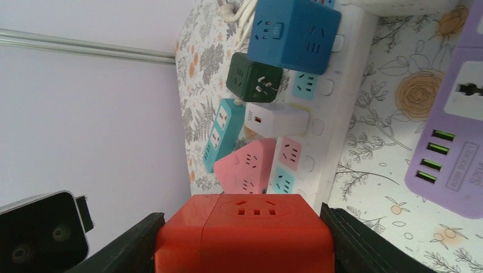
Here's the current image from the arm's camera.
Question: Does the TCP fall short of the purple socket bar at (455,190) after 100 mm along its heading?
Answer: no

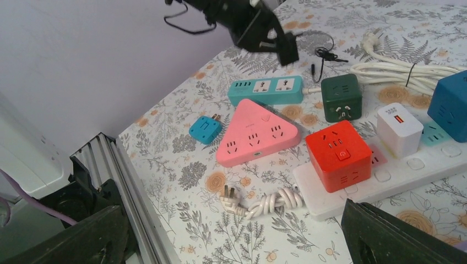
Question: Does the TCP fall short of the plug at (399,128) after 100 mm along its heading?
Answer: yes

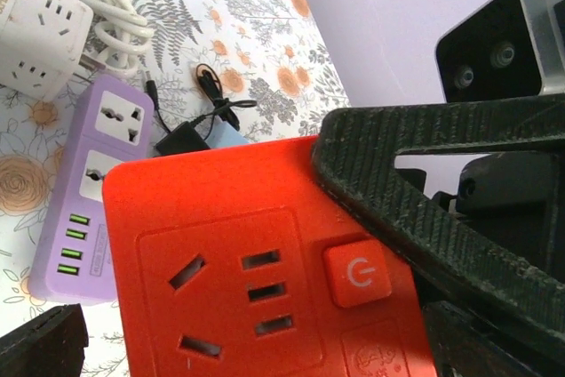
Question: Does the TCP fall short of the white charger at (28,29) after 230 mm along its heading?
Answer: no

